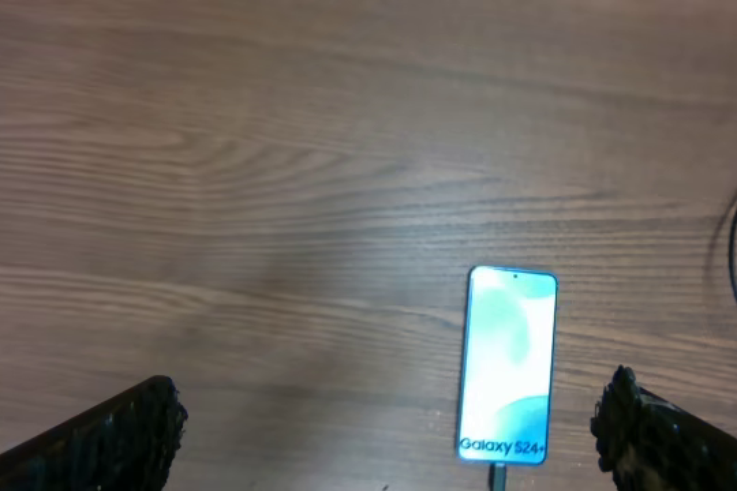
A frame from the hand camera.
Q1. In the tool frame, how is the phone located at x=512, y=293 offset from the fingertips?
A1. Right 9.7 cm, down 12.7 cm and forward 24.4 cm

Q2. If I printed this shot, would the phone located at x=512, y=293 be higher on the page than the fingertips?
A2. Yep

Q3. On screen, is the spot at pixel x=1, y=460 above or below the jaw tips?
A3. Below

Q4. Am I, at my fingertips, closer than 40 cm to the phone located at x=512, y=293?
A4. Yep

